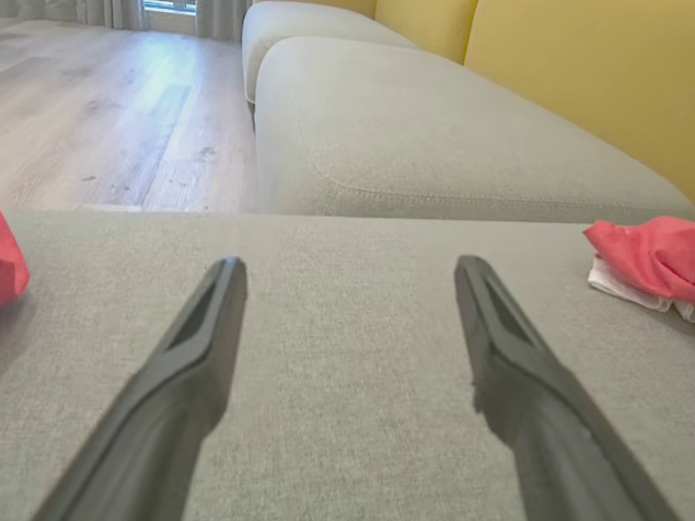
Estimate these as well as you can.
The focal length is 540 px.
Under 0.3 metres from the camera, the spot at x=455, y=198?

No

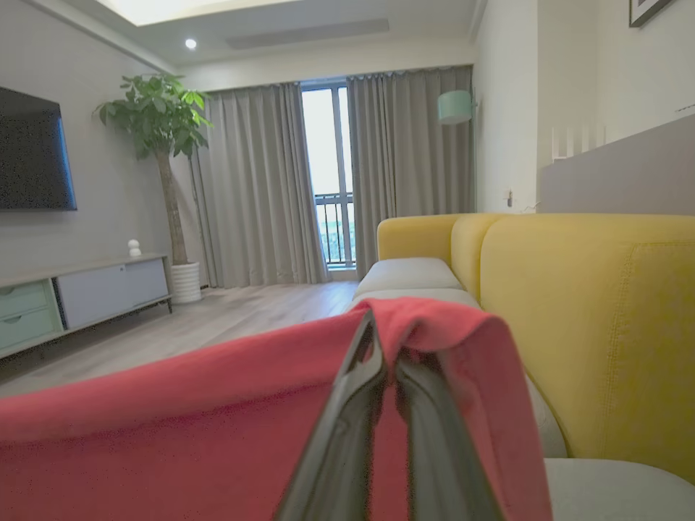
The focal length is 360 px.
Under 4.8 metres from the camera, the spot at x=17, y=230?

Yes

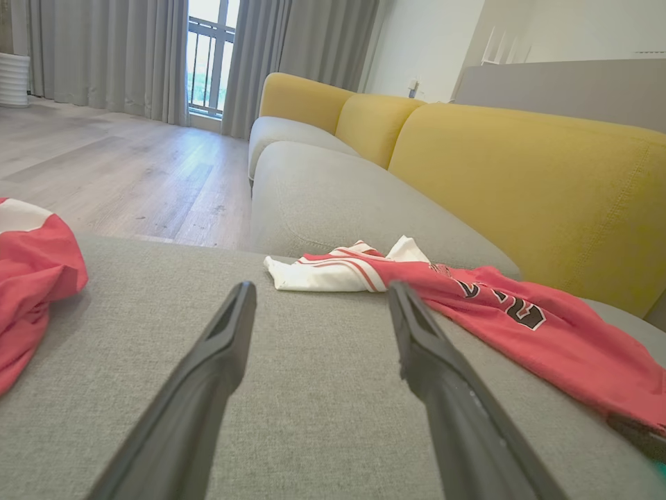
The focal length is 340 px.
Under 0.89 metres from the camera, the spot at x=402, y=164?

No

